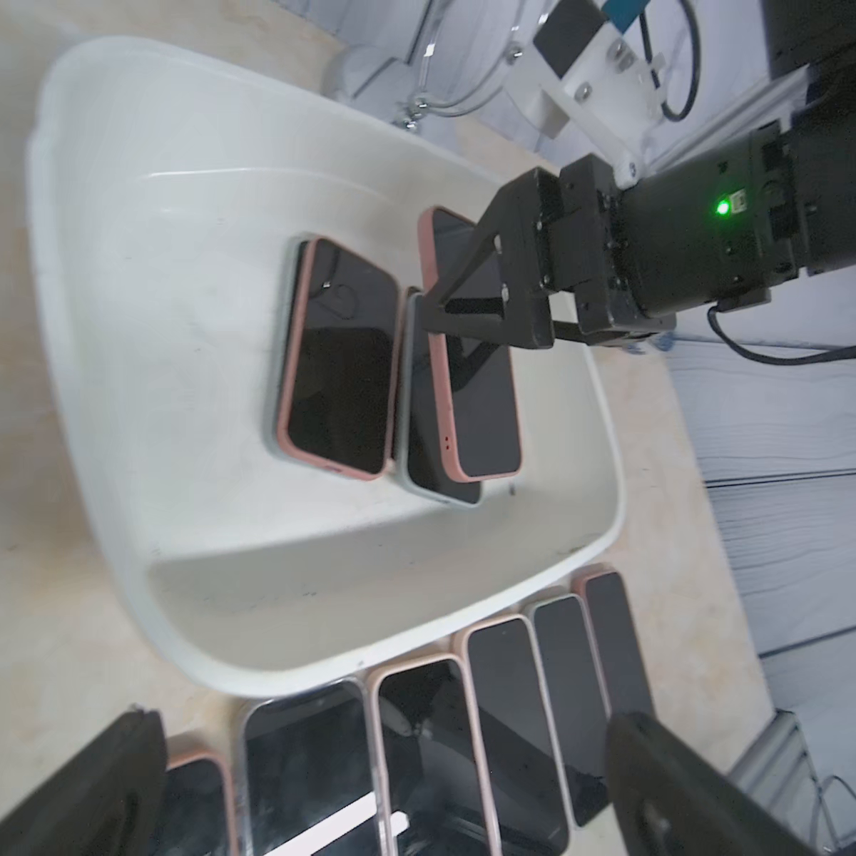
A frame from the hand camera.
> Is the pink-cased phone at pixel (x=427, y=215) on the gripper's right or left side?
Right.
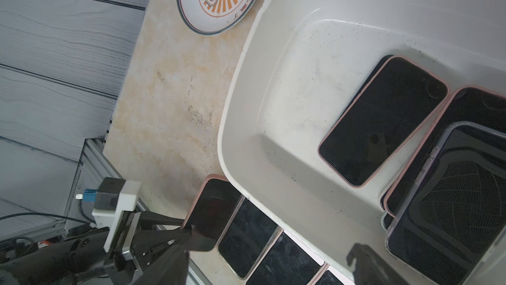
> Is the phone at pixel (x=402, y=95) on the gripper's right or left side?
Right.
